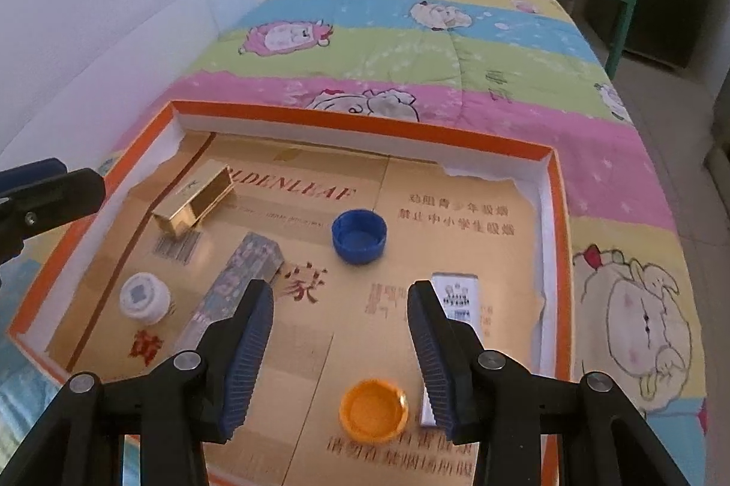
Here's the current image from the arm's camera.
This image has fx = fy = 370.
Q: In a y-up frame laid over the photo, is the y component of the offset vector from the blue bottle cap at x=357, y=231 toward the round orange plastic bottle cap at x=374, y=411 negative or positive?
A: Negative
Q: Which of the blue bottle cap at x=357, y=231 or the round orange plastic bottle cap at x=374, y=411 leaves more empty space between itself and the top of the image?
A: The round orange plastic bottle cap
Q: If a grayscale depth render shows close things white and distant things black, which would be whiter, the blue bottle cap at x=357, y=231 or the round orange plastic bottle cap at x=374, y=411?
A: The round orange plastic bottle cap
